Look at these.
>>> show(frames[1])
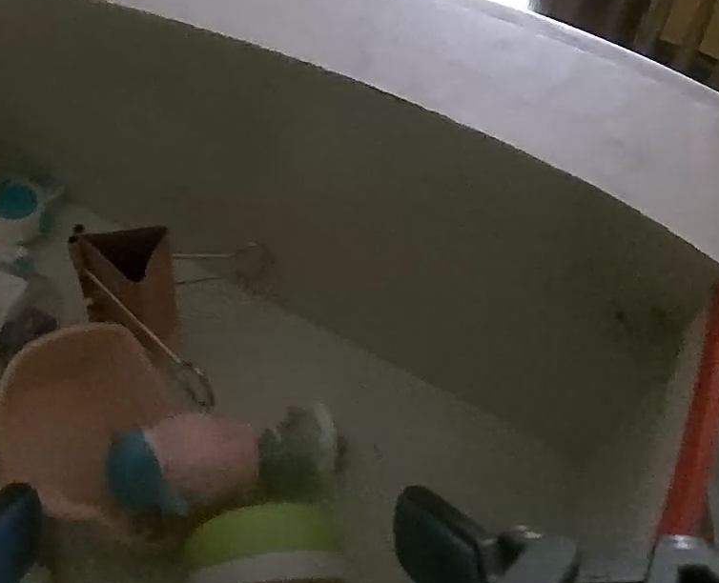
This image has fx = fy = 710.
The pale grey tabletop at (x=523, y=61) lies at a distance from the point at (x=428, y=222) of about 9 in.
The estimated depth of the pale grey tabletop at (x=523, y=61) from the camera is 16 in.
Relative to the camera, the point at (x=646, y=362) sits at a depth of 8 in.
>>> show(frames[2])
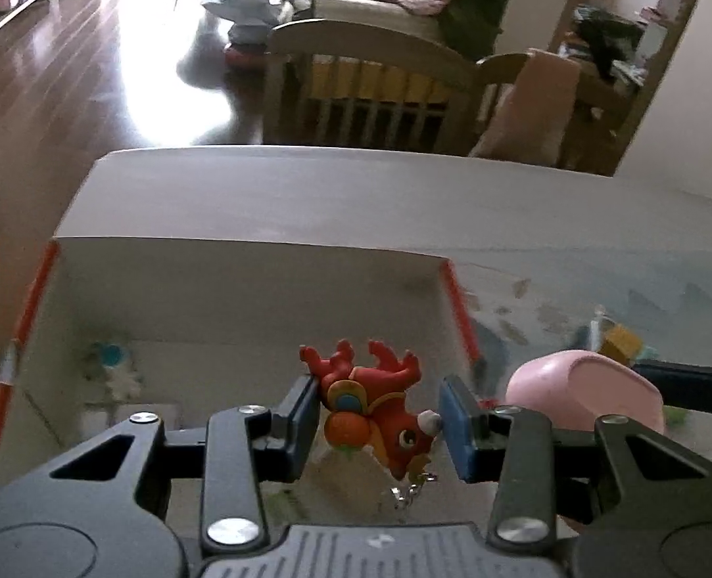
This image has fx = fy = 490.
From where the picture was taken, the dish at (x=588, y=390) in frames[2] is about 6 in away.
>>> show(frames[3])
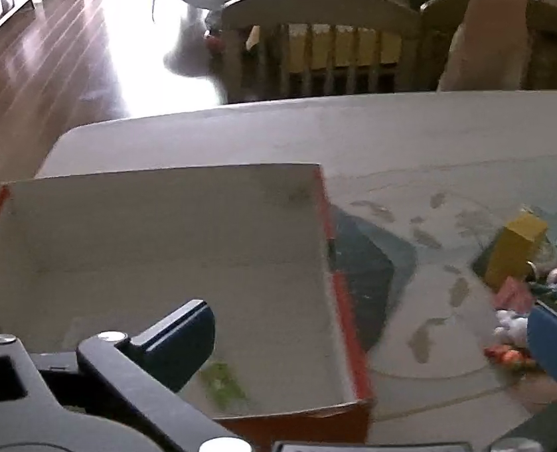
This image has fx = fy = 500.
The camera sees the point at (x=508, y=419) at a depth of 12 in.
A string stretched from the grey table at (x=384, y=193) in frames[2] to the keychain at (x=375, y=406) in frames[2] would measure 17 in.
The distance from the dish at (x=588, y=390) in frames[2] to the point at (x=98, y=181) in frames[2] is 20 in.
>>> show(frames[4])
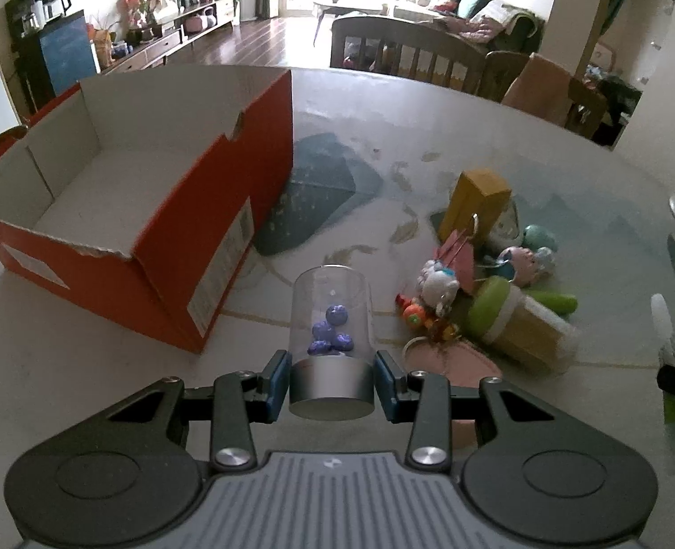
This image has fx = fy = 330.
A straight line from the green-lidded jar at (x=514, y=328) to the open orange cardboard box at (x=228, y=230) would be 8 in long.
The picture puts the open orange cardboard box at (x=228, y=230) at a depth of 8 in.
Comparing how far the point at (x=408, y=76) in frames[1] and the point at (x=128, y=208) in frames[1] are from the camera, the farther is the point at (x=408, y=76) in frames[1].
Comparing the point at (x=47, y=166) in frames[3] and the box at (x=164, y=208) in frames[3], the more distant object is the point at (x=47, y=166) in frames[3].
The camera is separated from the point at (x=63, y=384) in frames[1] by 8 in.
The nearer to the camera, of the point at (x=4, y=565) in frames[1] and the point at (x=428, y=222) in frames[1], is the point at (x=4, y=565) in frames[1].
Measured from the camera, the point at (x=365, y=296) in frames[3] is 17 in away.
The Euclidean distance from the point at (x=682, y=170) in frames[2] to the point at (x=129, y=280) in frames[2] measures 53 in.
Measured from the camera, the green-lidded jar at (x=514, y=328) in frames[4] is 7 in away.
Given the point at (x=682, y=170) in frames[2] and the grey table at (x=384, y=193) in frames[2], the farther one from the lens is the point at (x=682, y=170) in frames[2].
